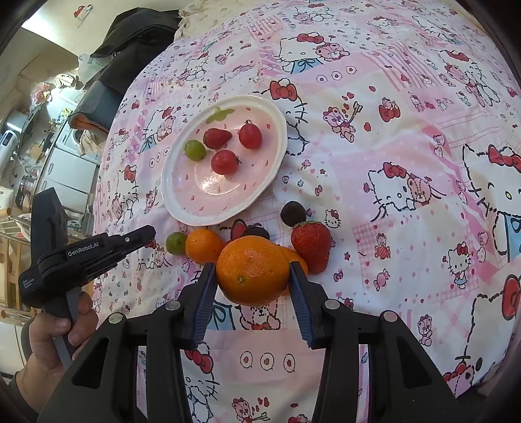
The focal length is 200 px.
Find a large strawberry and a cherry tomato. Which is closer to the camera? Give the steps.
Large strawberry: pixel (310, 237), depth: about 15.8 cm
Cherry tomato: pixel (225, 162), depth: about 23.8 cm
Compare the depths: 15.8 < 23.8
Closer: large strawberry
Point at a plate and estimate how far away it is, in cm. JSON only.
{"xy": [199, 197], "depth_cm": 26.9}
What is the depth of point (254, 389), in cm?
14.2
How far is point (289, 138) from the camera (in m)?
0.22
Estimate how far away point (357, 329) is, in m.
0.06
